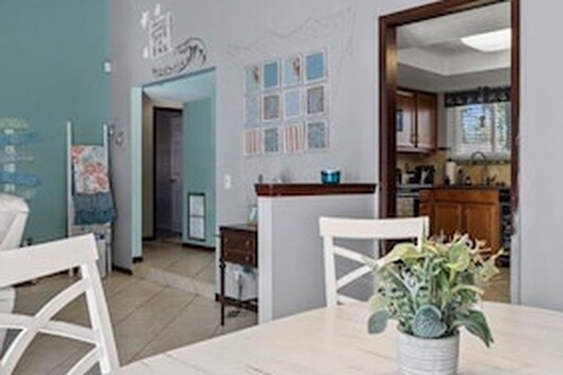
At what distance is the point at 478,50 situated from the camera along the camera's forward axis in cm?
628

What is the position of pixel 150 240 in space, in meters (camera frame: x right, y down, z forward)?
(-1.93, 0.79, 8.84)

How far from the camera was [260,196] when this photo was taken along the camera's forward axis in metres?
3.24

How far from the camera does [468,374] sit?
112 cm

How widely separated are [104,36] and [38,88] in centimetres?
94

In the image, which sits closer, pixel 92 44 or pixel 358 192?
pixel 358 192

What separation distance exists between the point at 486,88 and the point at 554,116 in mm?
4802

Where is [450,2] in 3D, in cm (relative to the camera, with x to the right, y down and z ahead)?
(97, -105, 309)

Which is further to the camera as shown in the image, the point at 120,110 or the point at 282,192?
the point at 120,110

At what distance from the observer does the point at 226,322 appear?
433 cm

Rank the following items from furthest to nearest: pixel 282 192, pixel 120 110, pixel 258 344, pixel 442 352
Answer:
1. pixel 120 110
2. pixel 282 192
3. pixel 258 344
4. pixel 442 352

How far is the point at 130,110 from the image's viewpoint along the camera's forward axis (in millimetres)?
6433

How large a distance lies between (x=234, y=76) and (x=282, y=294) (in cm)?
219

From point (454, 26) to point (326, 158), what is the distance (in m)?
2.26

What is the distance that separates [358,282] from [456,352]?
2627mm

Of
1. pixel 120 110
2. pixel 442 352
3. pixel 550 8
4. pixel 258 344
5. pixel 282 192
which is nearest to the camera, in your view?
pixel 442 352

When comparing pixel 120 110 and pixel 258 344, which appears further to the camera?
pixel 120 110

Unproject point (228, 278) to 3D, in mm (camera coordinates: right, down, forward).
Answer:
(-400, 728, 4628)

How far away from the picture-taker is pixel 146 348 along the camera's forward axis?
3727 millimetres

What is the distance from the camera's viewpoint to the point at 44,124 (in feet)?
21.4

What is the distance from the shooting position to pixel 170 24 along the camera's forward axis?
5.62 metres

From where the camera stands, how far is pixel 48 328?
1343 millimetres

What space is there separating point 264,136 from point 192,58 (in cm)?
126
